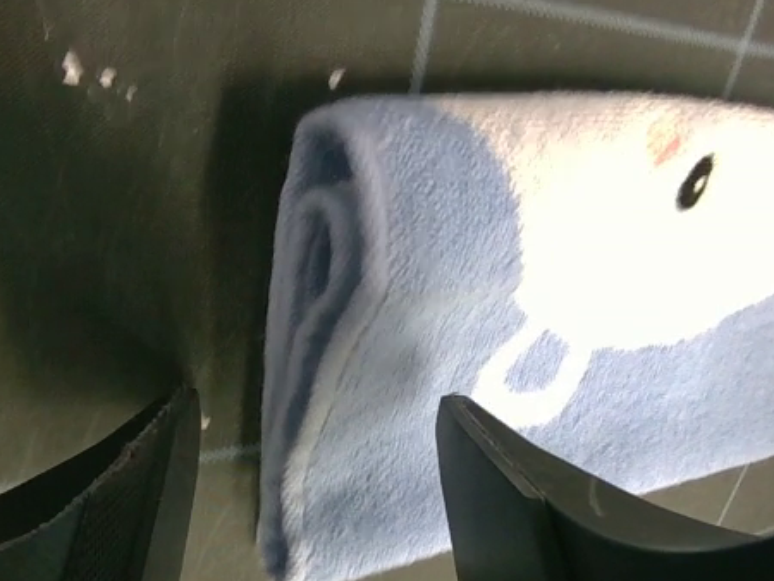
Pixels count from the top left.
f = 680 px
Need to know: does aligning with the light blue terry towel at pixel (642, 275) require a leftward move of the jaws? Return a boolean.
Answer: False
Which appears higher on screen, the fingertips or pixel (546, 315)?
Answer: In the shot, pixel (546, 315) appears higher than the fingertips.
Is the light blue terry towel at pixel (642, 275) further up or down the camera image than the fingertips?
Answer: The light blue terry towel at pixel (642, 275) is further up in the camera image.
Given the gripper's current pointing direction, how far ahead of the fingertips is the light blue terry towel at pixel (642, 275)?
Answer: In the gripper's forward direction, the gap from the tips to the light blue terry towel at pixel (642, 275) measures 38 mm.
